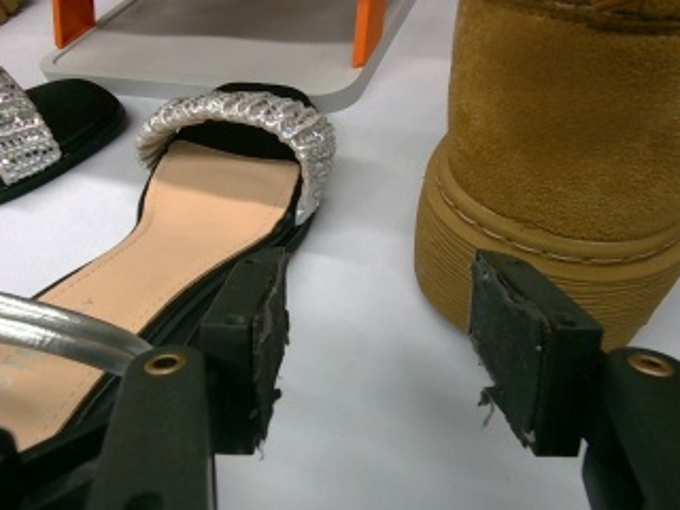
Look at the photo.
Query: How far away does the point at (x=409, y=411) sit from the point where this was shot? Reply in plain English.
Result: In this image, the depth of the point at (x=409, y=411) is roughly 6 inches.
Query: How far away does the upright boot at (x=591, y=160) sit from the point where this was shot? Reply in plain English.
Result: In this image, the depth of the upright boot at (x=591, y=160) is roughly 4 inches.
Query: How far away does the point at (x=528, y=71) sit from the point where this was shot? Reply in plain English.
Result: In this image, the depth of the point at (x=528, y=71) is roughly 4 inches.
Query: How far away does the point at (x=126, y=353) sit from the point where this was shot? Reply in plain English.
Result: In this image, the depth of the point at (x=126, y=353) is roughly 4 inches.
